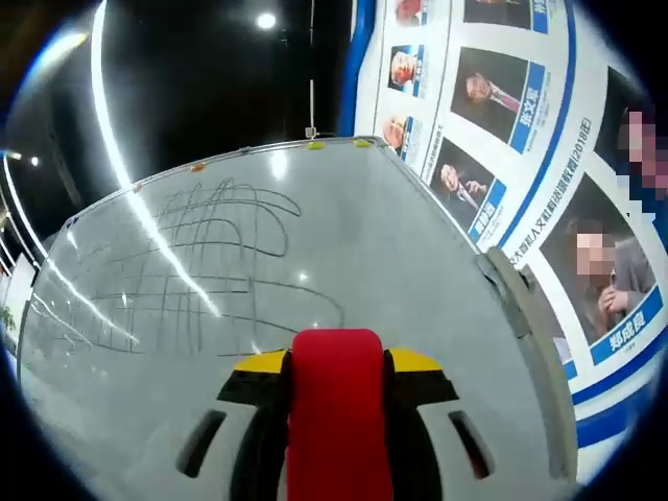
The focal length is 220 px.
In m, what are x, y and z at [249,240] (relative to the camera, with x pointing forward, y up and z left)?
(0.190, 0.012, 0.078)

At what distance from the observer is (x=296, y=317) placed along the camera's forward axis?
0.465 ft

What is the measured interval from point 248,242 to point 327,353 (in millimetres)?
129

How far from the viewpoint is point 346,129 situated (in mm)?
1265

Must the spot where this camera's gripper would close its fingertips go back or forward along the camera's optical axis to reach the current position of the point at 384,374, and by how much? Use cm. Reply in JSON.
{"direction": "back", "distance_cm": 3.3}

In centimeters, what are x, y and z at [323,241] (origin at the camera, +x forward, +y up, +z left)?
(18.9, 1.0, 1.1)

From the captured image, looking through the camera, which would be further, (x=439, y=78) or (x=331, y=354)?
(x=439, y=78)

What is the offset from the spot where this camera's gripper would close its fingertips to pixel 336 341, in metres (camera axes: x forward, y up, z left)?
(-0.021, 0.010, 0.011)

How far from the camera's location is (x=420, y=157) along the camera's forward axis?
563 mm

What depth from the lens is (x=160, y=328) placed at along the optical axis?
0.12 meters

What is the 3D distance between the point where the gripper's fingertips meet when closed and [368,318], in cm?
2.1

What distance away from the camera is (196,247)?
0.18 m

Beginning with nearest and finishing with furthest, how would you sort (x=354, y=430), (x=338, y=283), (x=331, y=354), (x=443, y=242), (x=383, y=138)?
(x=354, y=430)
(x=331, y=354)
(x=338, y=283)
(x=443, y=242)
(x=383, y=138)

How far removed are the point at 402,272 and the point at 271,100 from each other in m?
1.80

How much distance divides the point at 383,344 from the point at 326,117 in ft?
6.09

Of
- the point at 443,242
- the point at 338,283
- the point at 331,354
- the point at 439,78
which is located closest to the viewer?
the point at 331,354

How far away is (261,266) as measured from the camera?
0.558ft

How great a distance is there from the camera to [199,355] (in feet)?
0.38

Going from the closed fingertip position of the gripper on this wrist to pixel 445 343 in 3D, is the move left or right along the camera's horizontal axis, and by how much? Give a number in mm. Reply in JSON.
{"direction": "right", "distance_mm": 63}

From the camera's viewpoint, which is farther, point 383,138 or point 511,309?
point 383,138

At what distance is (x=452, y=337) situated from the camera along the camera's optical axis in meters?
0.13

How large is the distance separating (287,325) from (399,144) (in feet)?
2.38

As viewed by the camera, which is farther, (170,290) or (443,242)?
(443,242)

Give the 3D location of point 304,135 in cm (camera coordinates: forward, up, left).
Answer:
(166.1, 100.9, 26.9)

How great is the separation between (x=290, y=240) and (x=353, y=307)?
0.08m

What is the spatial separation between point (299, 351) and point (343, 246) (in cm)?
10.3

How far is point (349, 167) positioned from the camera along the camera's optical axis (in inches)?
11.28
